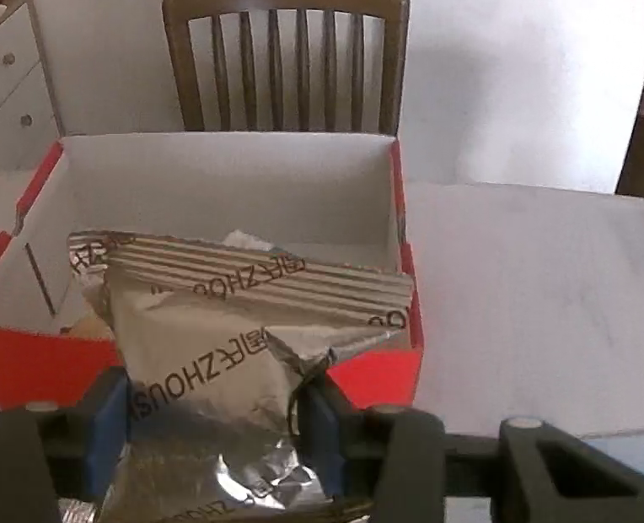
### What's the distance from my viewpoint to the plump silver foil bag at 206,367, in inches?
5.3

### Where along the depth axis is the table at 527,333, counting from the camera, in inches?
18.7

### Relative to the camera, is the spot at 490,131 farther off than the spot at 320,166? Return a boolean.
true

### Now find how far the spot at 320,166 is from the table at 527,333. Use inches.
8.3

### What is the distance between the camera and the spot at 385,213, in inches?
20.4

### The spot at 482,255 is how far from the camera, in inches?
21.2

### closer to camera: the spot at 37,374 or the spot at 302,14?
spot at 37,374

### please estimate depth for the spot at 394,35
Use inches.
42.4

